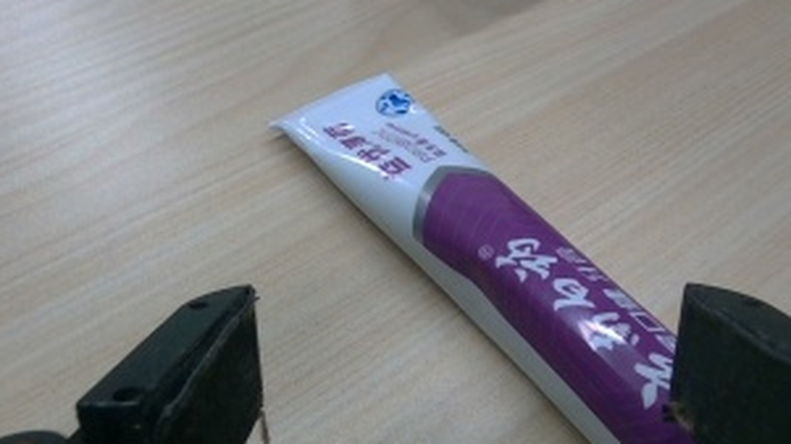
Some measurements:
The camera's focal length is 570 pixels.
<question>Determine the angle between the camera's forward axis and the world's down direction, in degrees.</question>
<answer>40 deg</answer>
